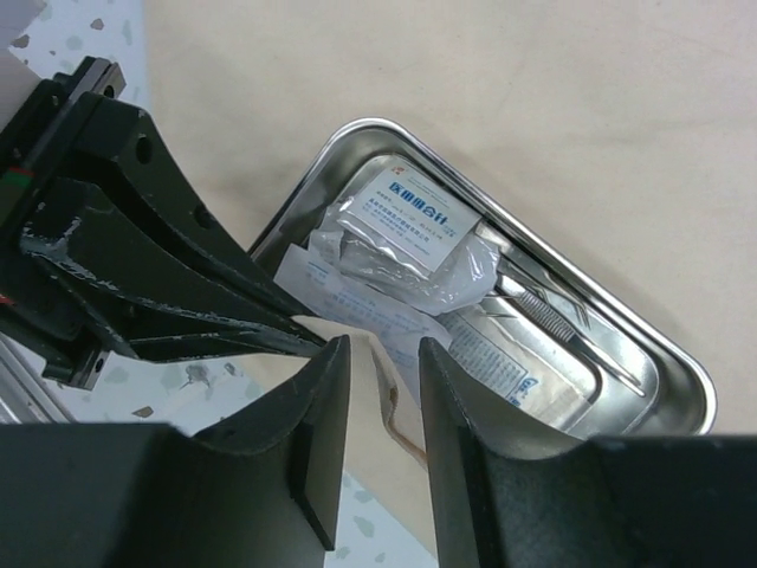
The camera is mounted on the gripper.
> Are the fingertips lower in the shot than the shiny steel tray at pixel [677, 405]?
No
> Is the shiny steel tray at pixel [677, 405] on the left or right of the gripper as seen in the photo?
Right
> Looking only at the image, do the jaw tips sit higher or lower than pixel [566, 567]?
Higher
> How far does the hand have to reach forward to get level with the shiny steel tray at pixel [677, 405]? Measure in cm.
Around 2.8 centimeters
